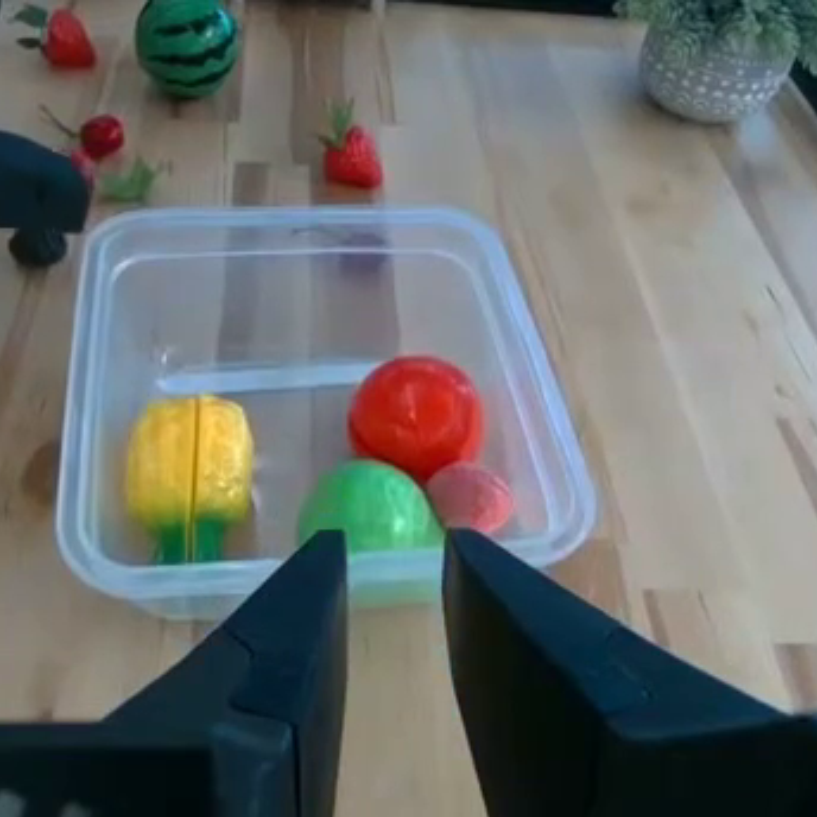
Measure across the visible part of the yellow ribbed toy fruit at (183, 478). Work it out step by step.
True size ≈ 4.4 cm
Opposite edges: (127, 478), (250, 478)
Size in the image = 250 - 127 = 123 px
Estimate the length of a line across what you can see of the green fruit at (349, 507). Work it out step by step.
True size ≈ 4.4 cm
Opposite edges: (302, 507), (428, 507)
Size in the image = 428 - 302 = 126 px
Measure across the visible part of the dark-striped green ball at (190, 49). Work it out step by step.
True size ≈ 5.8 cm
Opposite edges: (136, 49), (238, 49)
Size in the image = 238 - 136 = 102 px
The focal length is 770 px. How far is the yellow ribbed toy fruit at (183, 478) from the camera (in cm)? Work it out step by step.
Distance = focal length · true size / size in the image = 770 · 4.4 / 123 = 27.5 cm
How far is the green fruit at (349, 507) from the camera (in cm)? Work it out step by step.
Distance = focal length · true size / size in the image = 770 · 4.4 / 126 = 26.9 cm
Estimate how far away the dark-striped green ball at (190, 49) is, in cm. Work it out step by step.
Distance = focal length · true size / size in the image = 770 · 5.8 / 102 = 43.8 cm
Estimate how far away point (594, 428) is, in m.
0.347
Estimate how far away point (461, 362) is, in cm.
34.3
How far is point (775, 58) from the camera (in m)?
0.454
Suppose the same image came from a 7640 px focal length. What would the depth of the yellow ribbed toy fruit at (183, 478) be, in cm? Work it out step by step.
Distance = focal length · true size / size in the image = 7640 · 4.4 / 123 = 273.3 cm
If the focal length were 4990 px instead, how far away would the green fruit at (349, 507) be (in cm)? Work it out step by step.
Distance = focal length · true size / size in the image = 4990 · 4.4 / 126 = 174.3 cm
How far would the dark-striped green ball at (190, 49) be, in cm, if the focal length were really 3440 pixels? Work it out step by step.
Distance = focal length · true size / size in the image = 3440 · 5.8 / 102 = 195.6 cm
